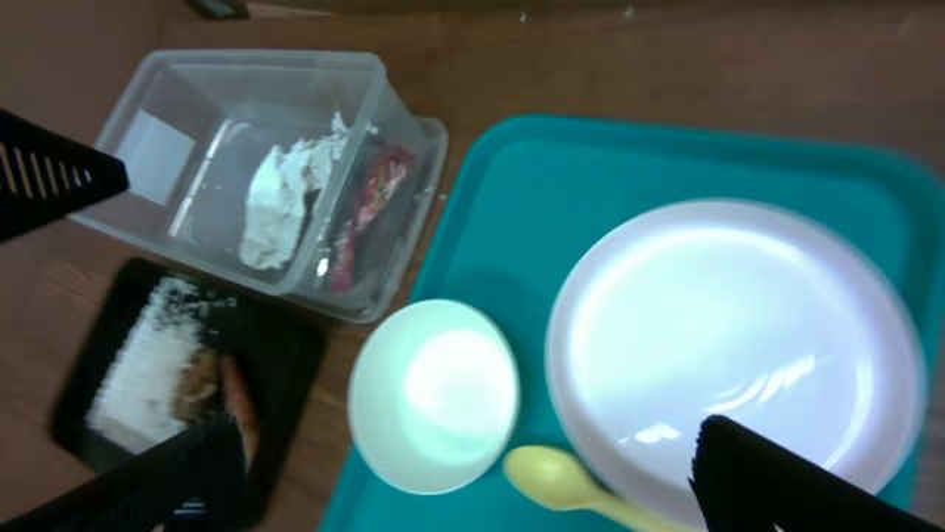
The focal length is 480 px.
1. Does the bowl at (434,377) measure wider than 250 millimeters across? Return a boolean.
False
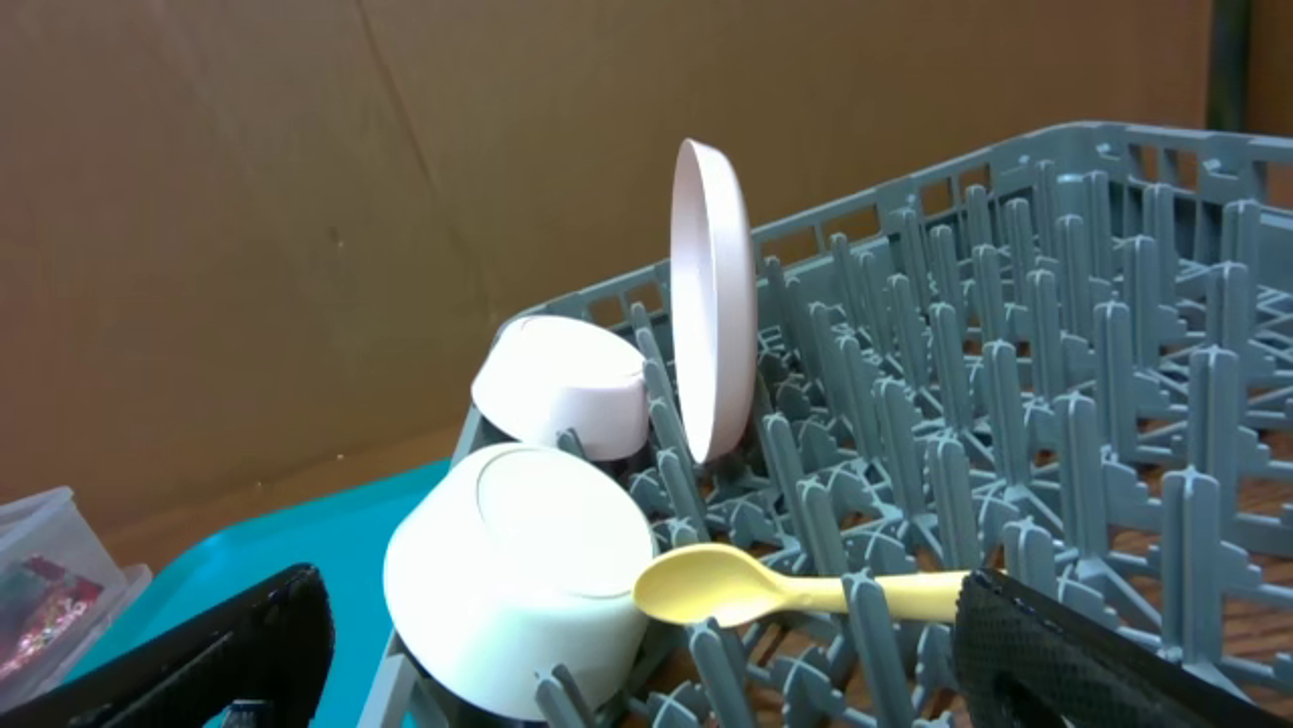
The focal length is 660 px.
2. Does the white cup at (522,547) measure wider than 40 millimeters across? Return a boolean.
True
